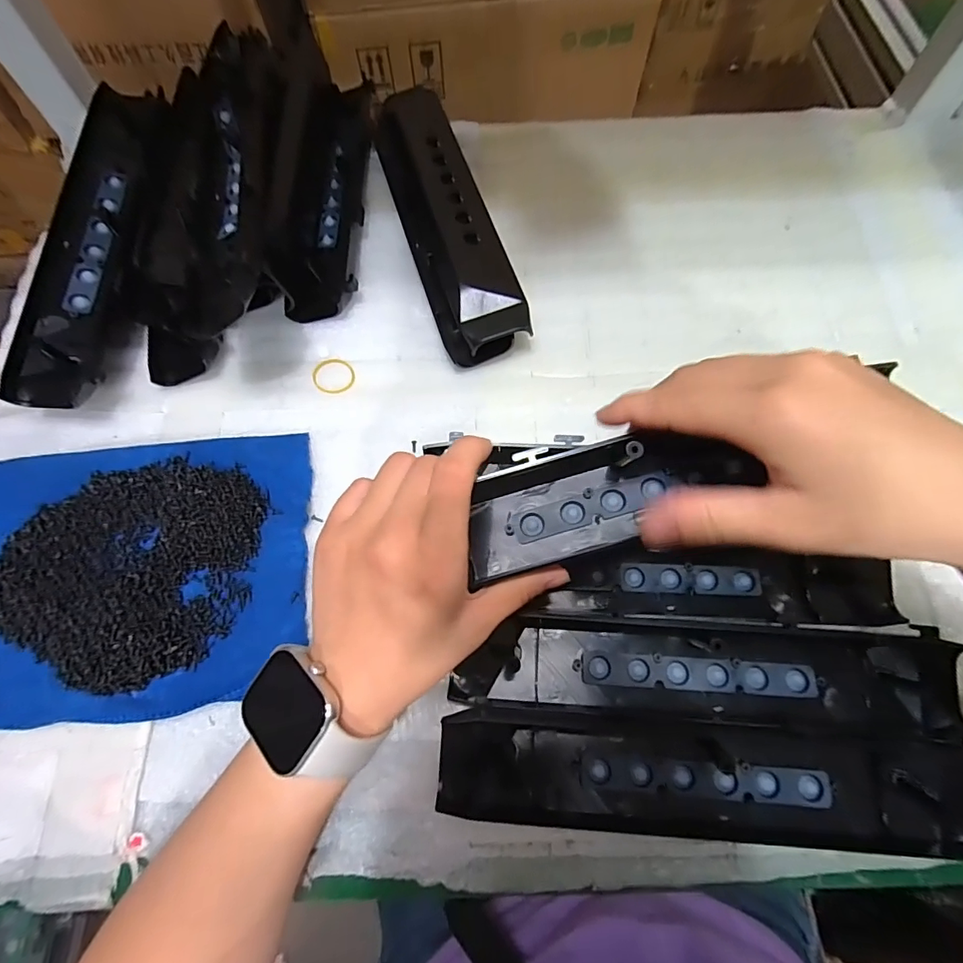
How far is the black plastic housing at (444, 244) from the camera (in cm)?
38.7
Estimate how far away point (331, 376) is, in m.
0.355
